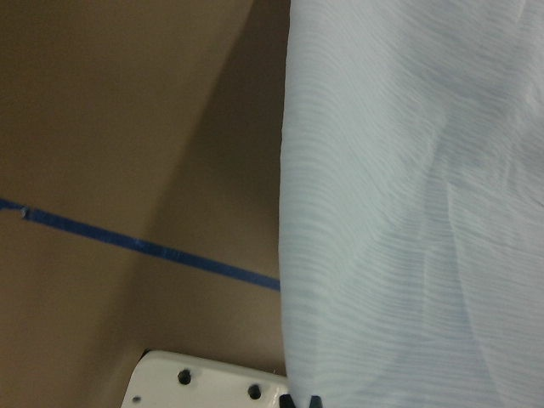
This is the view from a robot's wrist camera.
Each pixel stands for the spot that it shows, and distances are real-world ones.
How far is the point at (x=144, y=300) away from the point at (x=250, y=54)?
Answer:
0.21 meters
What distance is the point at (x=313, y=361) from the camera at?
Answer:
0.18 meters
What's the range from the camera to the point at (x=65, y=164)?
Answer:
0.31 meters
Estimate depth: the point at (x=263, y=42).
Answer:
0.31 meters
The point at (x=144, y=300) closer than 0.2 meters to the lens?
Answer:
No
